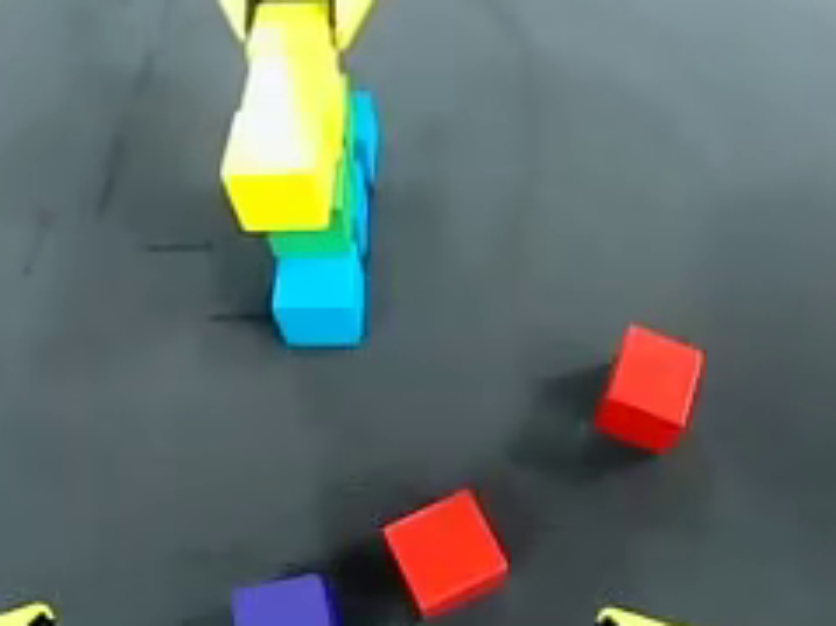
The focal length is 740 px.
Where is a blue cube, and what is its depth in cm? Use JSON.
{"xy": [313, 285], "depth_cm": 27.3}
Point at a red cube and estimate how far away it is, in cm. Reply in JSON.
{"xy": [445, 547], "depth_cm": 22.5}
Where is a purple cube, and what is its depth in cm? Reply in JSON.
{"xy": [281, 617], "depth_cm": 22.1}
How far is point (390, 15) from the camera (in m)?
0.387
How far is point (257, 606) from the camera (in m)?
0.224
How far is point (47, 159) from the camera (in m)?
0.375
